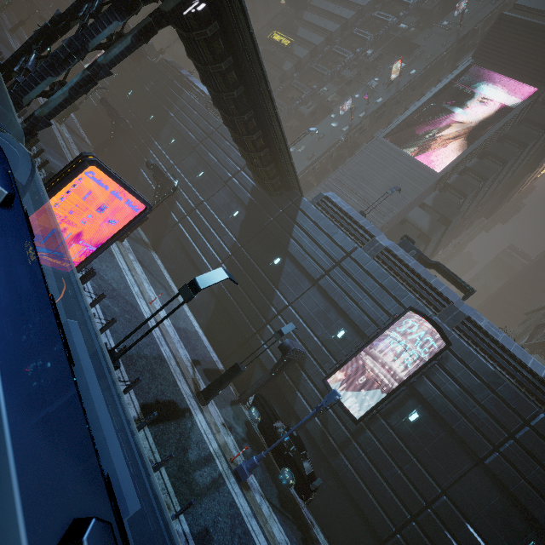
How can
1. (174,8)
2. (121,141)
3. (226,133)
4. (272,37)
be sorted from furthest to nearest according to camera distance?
1. (272,37)
2. (121,141)
3. (226,133)
4. (174,8)

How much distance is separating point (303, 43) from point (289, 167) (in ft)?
119

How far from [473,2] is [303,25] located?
2392 centimetres

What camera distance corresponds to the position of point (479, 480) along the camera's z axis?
1270 centimetres

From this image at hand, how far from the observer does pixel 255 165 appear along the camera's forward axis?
60.0ft

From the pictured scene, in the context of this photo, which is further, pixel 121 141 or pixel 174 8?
pixel 121 141

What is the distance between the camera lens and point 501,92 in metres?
49.0

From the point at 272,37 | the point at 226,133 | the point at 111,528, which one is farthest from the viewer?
the point at 272,37

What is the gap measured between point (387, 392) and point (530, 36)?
1644 inches

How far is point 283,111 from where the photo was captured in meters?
38.7

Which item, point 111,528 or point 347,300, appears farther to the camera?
point 347,300

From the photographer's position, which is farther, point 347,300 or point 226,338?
point 226,338

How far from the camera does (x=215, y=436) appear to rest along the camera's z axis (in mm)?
11852

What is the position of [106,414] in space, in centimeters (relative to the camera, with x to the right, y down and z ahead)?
(-151, 129, 247)

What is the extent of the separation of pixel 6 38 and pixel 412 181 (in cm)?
5141

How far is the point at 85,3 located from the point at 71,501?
1530 centimetres

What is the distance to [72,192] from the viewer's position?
1739cm

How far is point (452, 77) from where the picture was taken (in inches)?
1319

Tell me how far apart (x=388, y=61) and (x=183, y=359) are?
158 ft

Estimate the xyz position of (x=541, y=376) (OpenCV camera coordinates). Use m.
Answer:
(13.37, 5.19, 13.56)

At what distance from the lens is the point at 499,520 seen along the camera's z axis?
1209cm

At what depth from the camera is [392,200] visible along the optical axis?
30.3m

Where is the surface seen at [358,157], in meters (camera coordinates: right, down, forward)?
(10.52, -14.19, 33.50)
